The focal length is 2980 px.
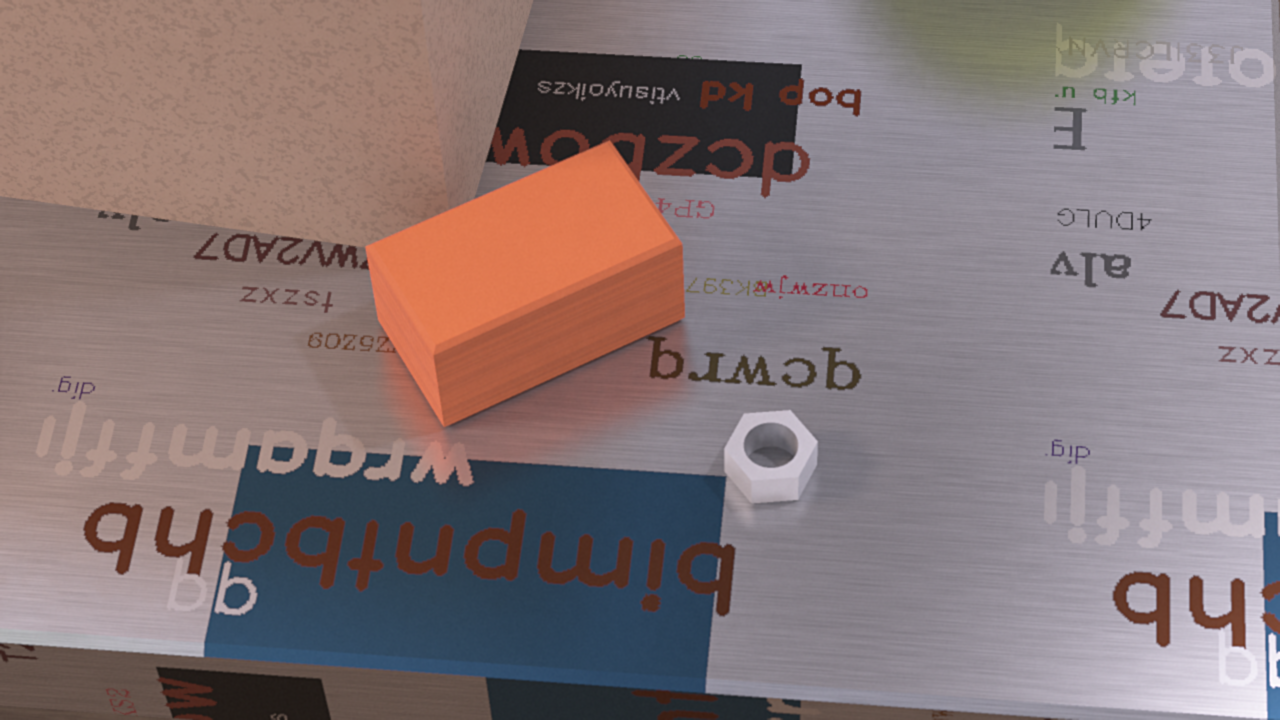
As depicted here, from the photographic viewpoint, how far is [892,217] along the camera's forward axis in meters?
0.631

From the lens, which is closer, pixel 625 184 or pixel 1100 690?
pixel 1100 690

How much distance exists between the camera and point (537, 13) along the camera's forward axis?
668 millimetres

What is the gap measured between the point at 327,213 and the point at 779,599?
0.424ft

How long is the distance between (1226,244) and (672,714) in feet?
0.514

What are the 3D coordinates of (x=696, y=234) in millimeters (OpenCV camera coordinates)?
(12, -27, 630)

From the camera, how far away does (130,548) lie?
1.931 feet

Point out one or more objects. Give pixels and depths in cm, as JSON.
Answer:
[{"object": "block", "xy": [527, 282], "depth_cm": 59.0}]

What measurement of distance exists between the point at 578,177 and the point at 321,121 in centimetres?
5.3

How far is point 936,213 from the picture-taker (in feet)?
2.071

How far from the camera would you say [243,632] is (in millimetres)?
577

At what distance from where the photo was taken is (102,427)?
23.86 inches

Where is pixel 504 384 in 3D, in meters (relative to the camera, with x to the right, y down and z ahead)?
(-0.027, 0.005, 0.601)

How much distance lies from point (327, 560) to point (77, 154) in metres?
0.108

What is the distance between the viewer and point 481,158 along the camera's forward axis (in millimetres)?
639

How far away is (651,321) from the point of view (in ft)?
2.004

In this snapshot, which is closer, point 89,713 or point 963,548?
point 963,548
